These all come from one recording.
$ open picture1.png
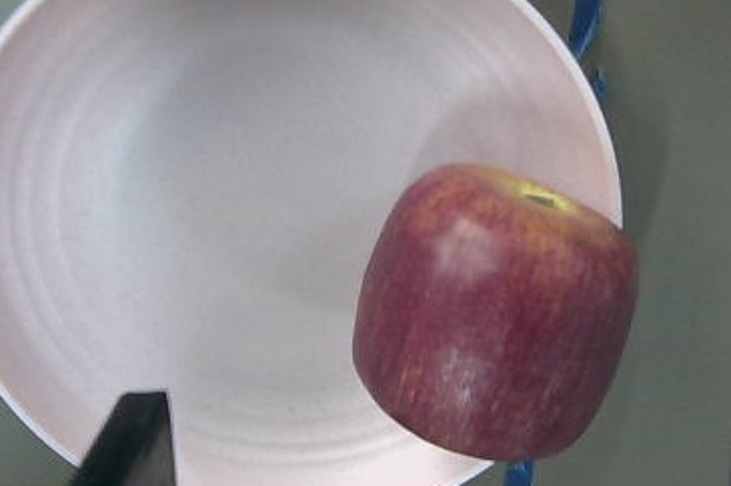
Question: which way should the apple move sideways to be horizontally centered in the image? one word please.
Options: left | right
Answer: left

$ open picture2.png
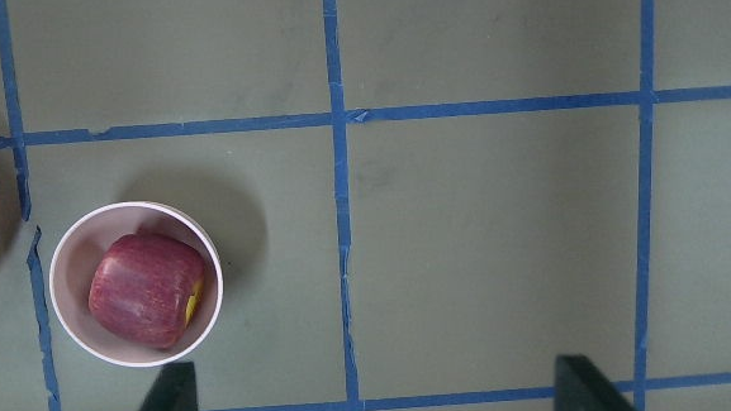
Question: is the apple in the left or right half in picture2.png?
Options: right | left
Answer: left

